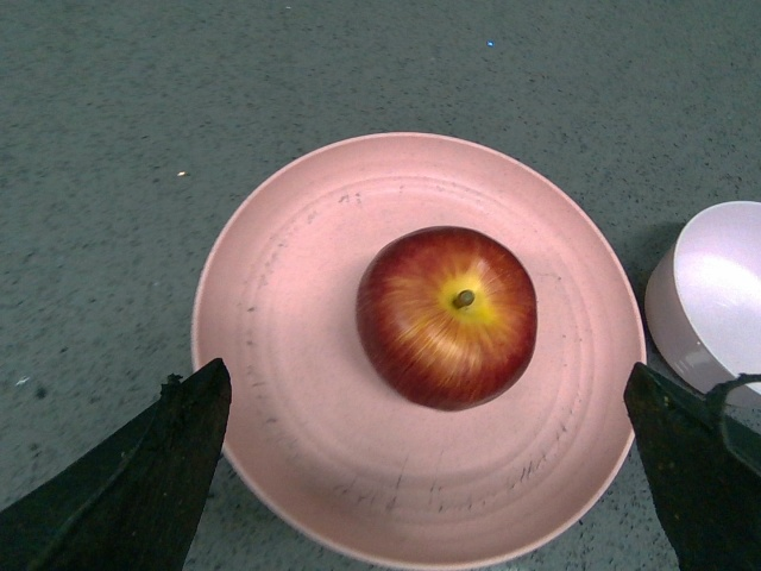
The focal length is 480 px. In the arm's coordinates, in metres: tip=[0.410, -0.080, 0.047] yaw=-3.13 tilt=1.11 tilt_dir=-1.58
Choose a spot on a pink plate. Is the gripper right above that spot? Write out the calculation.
Pink plate: at (395, 482)
Where the gripper would land: (377, 497)
Offset right in the image ≈ 0.008 m
Offset up in the image ≈ 0.007 m
Image right, in the arm's axes = (cos(yaw), sin(yaw)) = (cos(-3.13), sin(-3.13)) = (-1.000, -0.012)
Image up, in the arm's axes = (-sin(yaw), cos(yaw)) = (0.012, -1.000)
Move = offset right * image right + offset up * image up = 0.008 * (-1.000, -0.012) + 0.007 * (0.012, -1.000) = (-0.008, -0.007) m
Goal = tip + move = (0.410, -0.080) + (-0.008, -0.007) = (0.402, -0.087) m
Length of the move = sqrt((-0.008)^2 + (-0.007)^2) = 0.011 m
Lined up (within 0.02 m)? 0.011 < 0.02, so yes
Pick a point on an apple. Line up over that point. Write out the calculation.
Apple: at (445, 296)
Where the gripper would land: (377, 497)
Offset right in the image ≈ 0.019 m
Offset up in the image ≈ 0.060 m
Image right, in the arm's axes = (cos(yaw), sin(yaw)) = (cos(-3.13), sin(-3.13)) = (-1.000, -0.012)
Image up, in the arm's axes = (-sin(yaw), cos(yaw)) = (0.012, -1.000)
Move = offset right * image right + offset up * image up = 0.019 * (-1.000, -0.012) + 0.060 * (0.012, -1.000) = (-0.018, -0.060) m
Goal = tip + move = (0.410, -0.080) + (-0.018, -0.060) = (0.392, -0.140) m
Length of the move = sqrt((-0.018)^2 + (-0.060)^2) = 0.063 m
Lined up before the move (within 0.02 m)? 0.063 >= 0.02, so no
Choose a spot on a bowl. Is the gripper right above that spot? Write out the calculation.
Bowl: at (704, 286)
Where the gripper would land: (377, 497)
Offset right in the image ≈ 0.199 m
Offset up in the image ≈ 0.126 m
Image right, in the arm's axes = (cos(yaw), sin(yaw)) = (cos(-3.13), sin(-3.13)) = (-1.000, -0.012)
Image up, in the arm's axes = (-sin(yaw), cos(yaw)) = (0.012, -1.000)
Move = offset right * image right + offset up * image up = 0.199 * (-1.000, -0.012) + 0.126 * (0.012, -1.000) = (-0.197, -0.128) m
Goal = tip + move = (0.410, -0.080) + (-0.197, -0.128) = (0.213, -0.208) m
Length of the move = sqrt((-0.197)^2 + (-0.128)^2) = 0.235 m
Lined up (within 0.02 m)? 0.235 >= 0.02, so no
